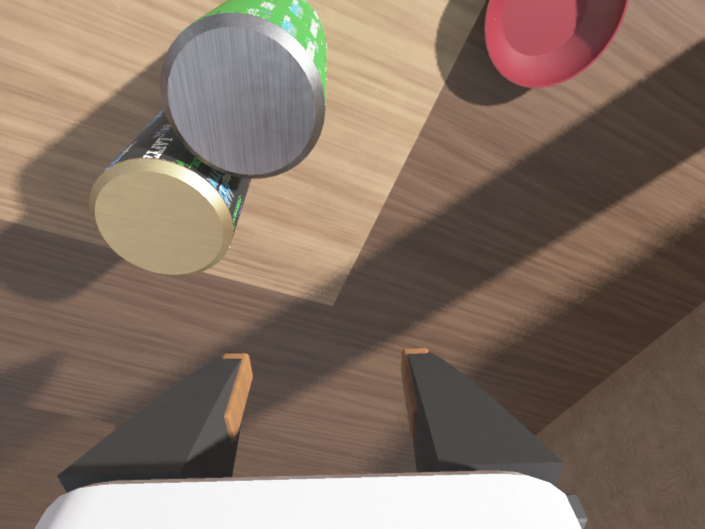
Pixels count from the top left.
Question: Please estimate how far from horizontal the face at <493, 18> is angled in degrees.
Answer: 49

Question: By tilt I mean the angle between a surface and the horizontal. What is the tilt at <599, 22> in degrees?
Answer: 47

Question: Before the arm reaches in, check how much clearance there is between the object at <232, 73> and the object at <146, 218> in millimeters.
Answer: 7

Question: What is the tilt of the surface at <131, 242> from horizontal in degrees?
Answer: 0

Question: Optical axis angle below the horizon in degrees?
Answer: 52

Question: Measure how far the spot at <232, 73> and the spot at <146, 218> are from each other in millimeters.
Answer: 81

